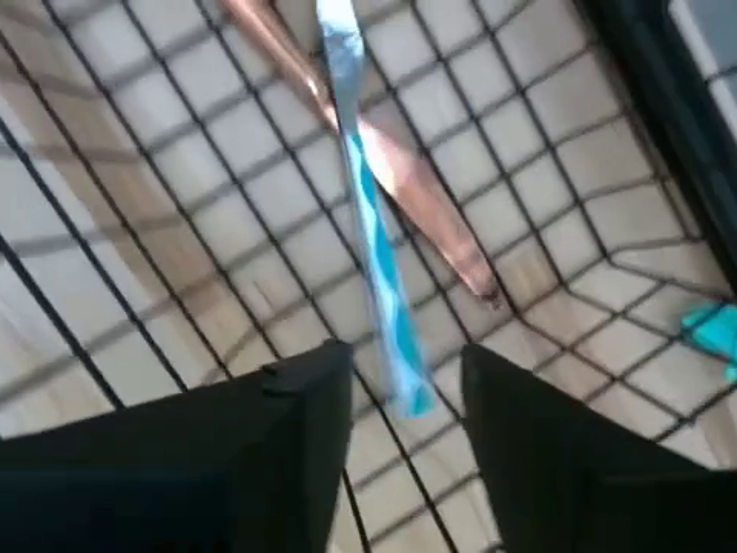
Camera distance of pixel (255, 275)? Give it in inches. 8.1
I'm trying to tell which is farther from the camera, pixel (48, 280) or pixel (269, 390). pixel (48, 280)
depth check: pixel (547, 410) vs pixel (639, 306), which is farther pixel (639, 306)
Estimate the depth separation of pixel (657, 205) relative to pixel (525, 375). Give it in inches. 5.5
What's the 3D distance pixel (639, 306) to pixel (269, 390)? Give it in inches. 8.4
